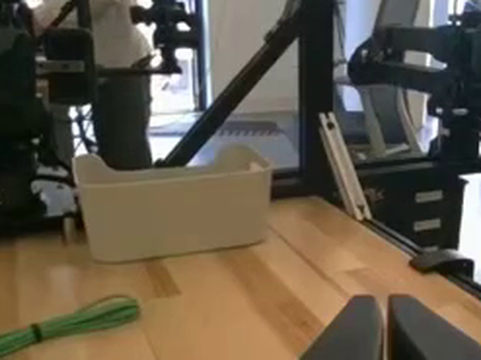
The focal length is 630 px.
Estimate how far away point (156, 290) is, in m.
0.57
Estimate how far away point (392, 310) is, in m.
0.10
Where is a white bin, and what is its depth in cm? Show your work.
Position in the image: (160, 211)
Endpoints: (83, 210), (269, 198)
Apparent span = √((269 - 83)² + (210 - 198)²) = 186 px
Actual span ≈ 18.1 cm
Depth = focal length · actual span / apparent span = 630 · 18.1 / 186 = 61.3 cm
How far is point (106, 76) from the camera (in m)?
1.99
